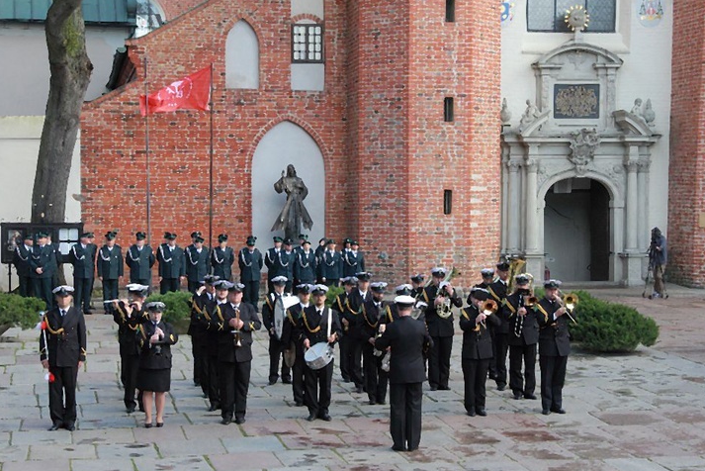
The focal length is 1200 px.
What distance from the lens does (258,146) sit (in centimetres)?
2847

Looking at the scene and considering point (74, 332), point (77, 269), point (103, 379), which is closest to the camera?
point (74, 332)

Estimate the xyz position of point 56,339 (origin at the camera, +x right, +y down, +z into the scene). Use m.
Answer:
(-3.54, 1.25, 14.34)

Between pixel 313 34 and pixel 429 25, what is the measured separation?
10.5ft

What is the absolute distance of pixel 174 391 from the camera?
16747mm

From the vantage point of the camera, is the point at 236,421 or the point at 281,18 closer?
the point at 236,421

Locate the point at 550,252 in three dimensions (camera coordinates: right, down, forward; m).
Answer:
(5.20, 0.45, 31.51)

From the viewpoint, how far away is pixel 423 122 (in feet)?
88.6

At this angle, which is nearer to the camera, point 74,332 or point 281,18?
point 74,332

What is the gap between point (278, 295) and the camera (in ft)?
54.1

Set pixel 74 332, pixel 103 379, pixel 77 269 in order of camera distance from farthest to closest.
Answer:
pixel 77 269 > pixel 103 379 > pixel 74 332

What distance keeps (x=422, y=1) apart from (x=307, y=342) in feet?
44.4

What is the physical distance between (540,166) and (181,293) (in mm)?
11053

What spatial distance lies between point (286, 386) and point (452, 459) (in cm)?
471

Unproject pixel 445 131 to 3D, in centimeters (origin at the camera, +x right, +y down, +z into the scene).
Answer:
(210, -236, 2708)

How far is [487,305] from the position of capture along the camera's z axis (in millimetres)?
15674

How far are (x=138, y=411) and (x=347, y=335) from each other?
127 inches

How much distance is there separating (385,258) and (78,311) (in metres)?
13.5

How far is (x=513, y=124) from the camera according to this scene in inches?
1161

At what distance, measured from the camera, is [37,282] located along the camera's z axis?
23977mm

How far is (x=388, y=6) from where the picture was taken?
1067 inches

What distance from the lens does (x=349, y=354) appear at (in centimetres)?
1716

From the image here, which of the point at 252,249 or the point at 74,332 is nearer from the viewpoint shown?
the point at 74,332
